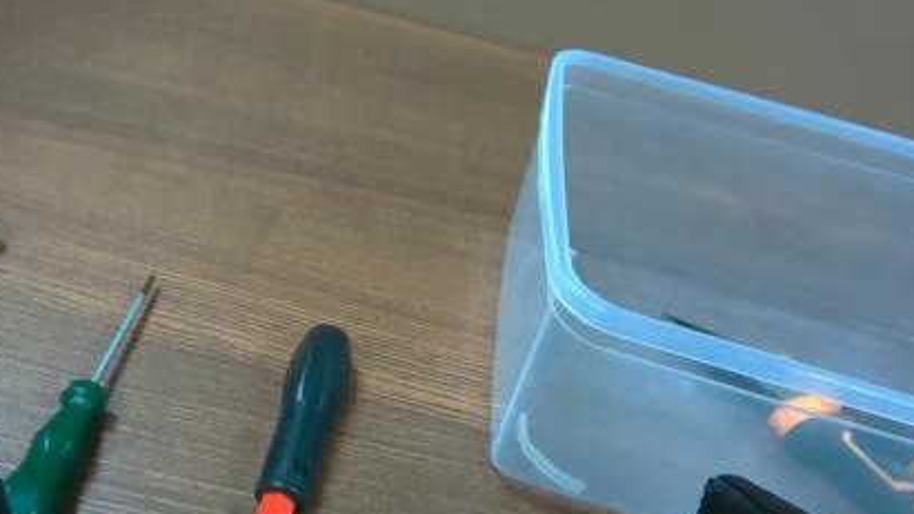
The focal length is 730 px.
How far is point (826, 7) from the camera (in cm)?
52.1
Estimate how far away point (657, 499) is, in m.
0.247
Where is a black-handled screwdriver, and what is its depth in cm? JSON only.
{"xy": [321, 366], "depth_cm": 26.9}
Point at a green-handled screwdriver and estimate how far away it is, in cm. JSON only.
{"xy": [43, 479], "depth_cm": 22.0}
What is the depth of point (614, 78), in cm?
32.4
